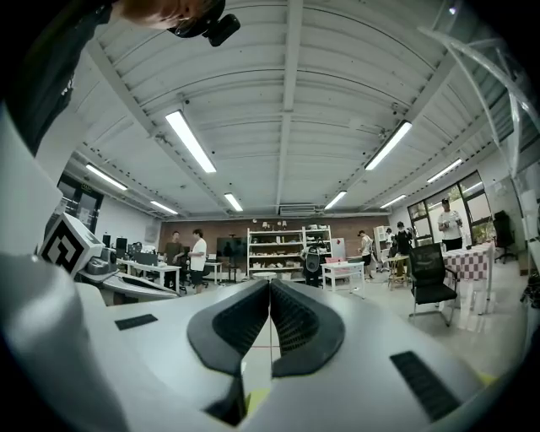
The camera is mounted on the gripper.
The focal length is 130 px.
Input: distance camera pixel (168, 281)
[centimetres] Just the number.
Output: 217.4
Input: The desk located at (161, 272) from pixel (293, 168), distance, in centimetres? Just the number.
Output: 332.0
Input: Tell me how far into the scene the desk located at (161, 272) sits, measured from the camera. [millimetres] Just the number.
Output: 1789
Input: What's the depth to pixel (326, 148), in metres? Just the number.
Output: 2.053
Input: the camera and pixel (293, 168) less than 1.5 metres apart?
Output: no
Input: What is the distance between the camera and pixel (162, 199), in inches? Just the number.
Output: 132.9
